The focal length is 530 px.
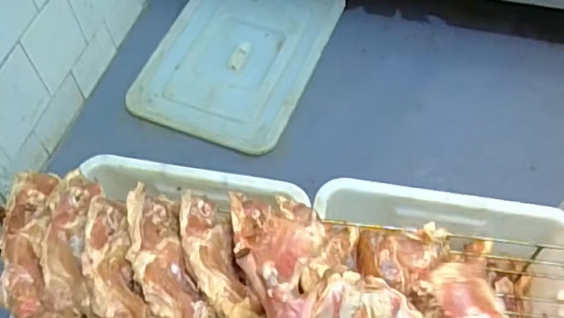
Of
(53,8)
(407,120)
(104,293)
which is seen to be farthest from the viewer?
(407,120)

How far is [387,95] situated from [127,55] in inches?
22.08

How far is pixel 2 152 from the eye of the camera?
0.88 m

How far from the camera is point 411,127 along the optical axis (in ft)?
3.42

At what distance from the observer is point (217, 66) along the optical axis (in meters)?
1.13

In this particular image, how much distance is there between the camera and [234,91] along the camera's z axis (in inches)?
43.07

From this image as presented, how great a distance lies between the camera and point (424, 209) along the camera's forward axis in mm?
715

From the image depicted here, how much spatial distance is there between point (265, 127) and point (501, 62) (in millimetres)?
513

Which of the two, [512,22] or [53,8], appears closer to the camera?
[53,8]

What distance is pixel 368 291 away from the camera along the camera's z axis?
397 mm

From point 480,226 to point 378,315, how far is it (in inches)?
14.90

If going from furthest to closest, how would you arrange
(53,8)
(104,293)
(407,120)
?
(407,120) → (53,8) → (104,293)

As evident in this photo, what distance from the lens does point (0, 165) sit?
877 mm

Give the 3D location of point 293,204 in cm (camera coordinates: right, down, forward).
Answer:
(1.2, 5.0, 58.4)

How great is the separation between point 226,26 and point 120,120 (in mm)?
325

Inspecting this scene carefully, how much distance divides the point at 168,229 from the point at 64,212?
0.12 metres

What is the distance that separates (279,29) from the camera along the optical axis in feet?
3.88

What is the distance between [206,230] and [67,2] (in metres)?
0.63

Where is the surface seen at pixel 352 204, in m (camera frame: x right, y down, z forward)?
(0.093, 0.061, 0.708)

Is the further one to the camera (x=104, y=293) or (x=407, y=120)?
(x=407, y=120)

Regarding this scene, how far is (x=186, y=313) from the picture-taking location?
20.32 inches

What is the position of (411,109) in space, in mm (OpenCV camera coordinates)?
(253, -96, 1065)

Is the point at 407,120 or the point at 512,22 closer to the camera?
the point at 407,120
